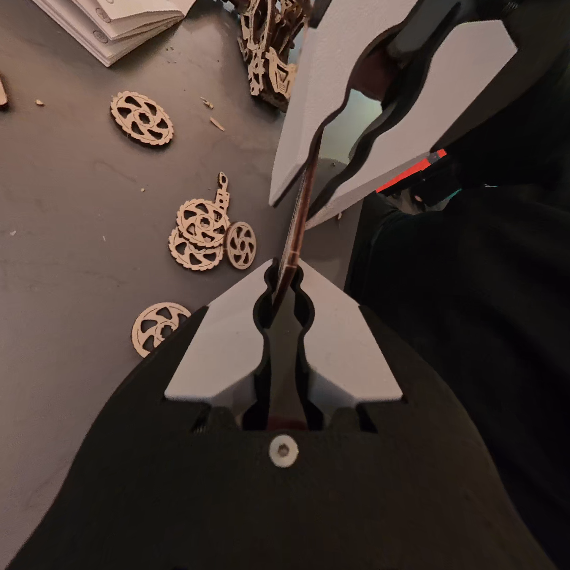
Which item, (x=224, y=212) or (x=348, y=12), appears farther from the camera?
(x=224, y=212)

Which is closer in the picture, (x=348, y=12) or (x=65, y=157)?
(x=348, y=12)

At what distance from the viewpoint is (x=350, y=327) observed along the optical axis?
8.4cm

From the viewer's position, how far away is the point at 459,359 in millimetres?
187

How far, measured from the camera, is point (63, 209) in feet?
0.372

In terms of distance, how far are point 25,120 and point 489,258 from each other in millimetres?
299

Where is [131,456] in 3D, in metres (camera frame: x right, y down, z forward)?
(-0.033, 0.037, 0.052)

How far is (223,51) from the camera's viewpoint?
0.642 ft

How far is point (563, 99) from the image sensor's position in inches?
8.96

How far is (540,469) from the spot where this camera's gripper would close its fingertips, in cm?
22.6

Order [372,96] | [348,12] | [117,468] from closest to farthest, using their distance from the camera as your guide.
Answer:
1. [117,468]
2. [348,12]
3. [372,96]

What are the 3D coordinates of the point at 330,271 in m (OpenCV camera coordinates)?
(0.044, -0.013, 0.234)

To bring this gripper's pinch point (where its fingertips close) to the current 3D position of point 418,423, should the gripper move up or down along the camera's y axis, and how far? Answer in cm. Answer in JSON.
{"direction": "down", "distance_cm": 4.9}

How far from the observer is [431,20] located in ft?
0.320

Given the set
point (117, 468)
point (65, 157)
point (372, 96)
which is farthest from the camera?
point (372, 96)

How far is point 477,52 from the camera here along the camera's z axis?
0.088 metres

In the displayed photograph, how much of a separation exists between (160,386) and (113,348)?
70mm

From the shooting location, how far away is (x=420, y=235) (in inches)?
9.51

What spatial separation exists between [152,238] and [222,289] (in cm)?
5.0

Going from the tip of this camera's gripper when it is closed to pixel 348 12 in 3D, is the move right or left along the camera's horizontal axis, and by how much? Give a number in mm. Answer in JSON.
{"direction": "right", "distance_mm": 22}

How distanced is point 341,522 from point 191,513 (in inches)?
1.02

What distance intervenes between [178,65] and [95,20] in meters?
0.055

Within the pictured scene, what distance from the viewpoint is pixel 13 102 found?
0.356ft

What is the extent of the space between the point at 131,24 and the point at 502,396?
1.093 feet

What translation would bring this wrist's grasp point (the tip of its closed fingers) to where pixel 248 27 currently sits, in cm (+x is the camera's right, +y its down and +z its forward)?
(-3.2, -20.4, 5.2)

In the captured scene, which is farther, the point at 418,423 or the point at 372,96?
the point at 372,96

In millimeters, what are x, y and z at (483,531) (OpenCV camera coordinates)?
(33, 41, 39)
